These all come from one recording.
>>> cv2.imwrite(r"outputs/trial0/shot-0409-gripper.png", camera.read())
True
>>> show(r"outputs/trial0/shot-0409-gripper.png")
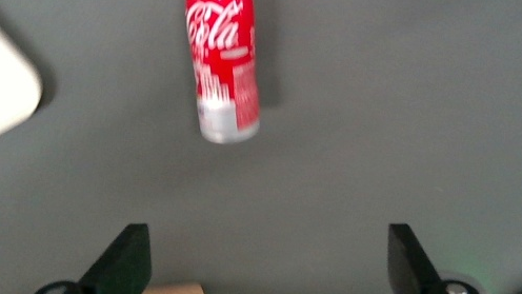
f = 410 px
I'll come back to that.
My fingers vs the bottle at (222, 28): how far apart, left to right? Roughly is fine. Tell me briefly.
Estimate: 39 mm left.

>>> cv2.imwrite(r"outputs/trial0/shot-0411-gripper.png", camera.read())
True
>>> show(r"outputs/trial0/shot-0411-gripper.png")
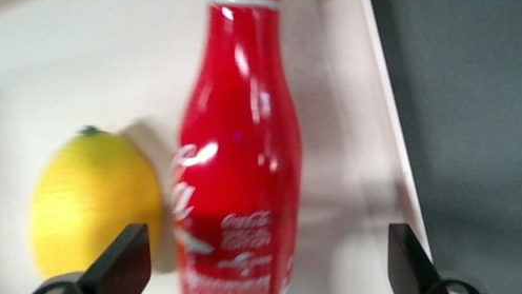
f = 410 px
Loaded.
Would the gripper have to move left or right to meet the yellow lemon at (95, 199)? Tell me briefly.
Left, I think.

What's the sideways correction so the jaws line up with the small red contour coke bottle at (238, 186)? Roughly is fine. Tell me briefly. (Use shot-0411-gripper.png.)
Close to 9 mm left.

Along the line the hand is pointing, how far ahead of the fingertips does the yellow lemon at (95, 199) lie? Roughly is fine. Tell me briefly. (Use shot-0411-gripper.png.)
Roughly 15 mm ahead of the tips.

